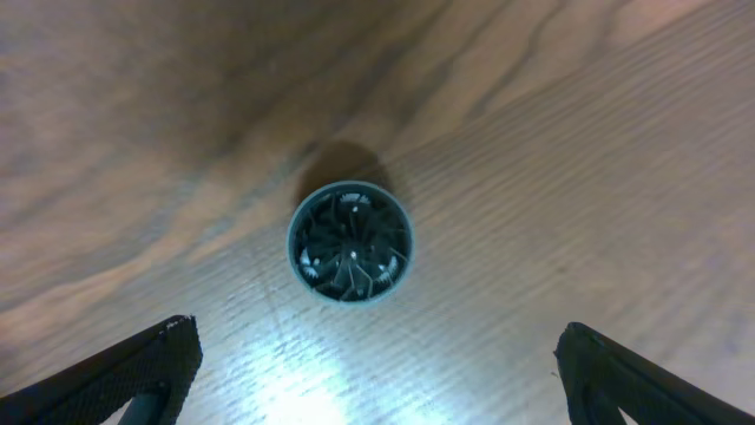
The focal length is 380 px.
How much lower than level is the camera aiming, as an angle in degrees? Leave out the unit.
81
